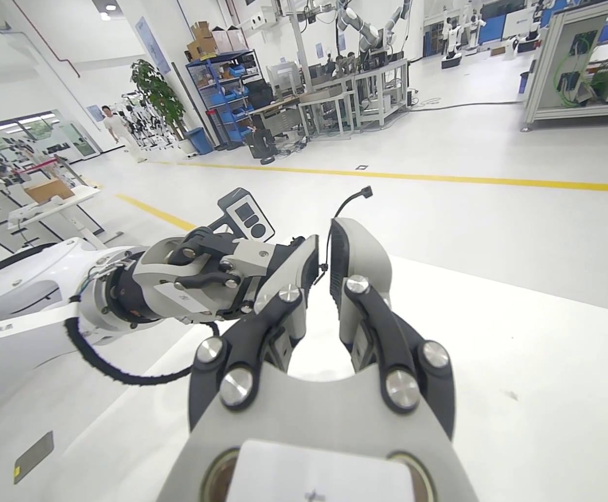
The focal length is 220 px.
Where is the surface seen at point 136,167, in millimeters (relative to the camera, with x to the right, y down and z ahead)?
(-3873, -1973, 5282)

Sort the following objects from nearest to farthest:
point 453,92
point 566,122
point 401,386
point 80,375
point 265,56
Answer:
1. point 401,386
2. point 80,375
3. point 566,122
4. point 453,92
5. point 265,56

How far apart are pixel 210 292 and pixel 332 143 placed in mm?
3660

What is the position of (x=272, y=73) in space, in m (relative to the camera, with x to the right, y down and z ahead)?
(-0.506, -2.951, 3.407)

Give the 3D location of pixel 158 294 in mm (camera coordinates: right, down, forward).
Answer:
(-105, 30, 172)

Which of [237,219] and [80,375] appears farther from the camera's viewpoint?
[80,375]

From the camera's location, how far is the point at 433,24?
425.2 centimetres

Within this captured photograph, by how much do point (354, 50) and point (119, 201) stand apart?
4.547 metres

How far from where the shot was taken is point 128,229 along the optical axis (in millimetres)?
2769

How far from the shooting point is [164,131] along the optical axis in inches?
204.22

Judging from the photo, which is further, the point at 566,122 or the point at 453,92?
the point at 453,92

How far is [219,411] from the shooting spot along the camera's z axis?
0.058m

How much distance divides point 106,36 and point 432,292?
25.863 feet

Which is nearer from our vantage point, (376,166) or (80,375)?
(80,375)

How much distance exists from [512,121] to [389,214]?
2173 mm

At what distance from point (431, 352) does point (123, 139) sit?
7525 mm

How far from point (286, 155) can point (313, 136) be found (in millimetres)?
746

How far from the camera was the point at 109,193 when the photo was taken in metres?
4.181

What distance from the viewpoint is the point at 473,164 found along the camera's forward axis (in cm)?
182.6

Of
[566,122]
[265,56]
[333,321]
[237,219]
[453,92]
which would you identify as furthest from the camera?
[265,56]

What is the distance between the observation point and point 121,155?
19.023 feet

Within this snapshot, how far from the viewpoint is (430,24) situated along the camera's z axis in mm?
4252

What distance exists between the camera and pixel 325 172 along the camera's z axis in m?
2.587
